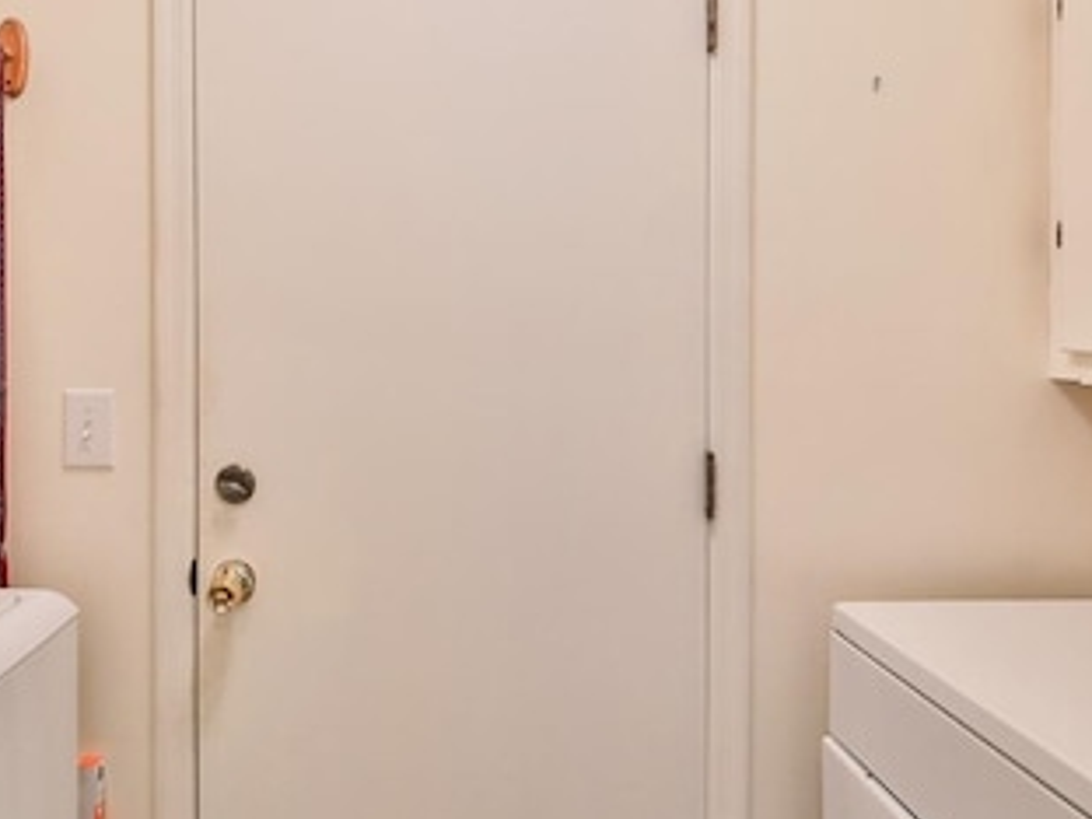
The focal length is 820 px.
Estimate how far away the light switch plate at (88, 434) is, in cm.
124.2
